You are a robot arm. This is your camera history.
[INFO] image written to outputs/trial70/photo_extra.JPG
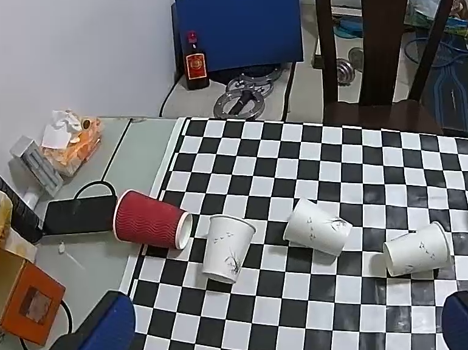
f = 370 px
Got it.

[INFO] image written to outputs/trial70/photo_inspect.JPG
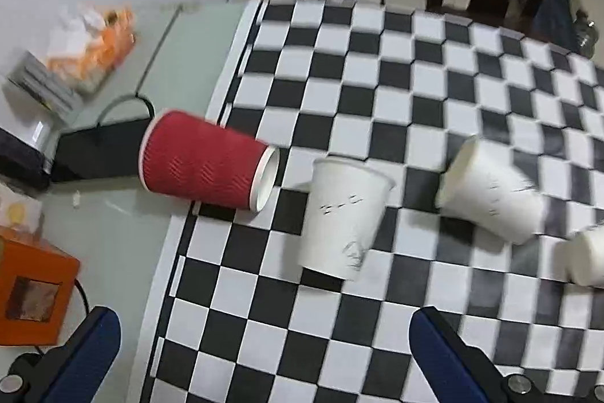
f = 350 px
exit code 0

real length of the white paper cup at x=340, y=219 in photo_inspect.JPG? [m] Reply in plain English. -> I make the white paper cup at x=340, y=219 in photo_inspect.JPG about 0.095 metres.
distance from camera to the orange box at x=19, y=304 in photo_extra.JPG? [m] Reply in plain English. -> That's 0.438 metres.
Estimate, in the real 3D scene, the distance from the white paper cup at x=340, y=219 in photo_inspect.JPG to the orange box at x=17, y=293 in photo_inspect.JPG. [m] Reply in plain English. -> roughly 0.330 metres
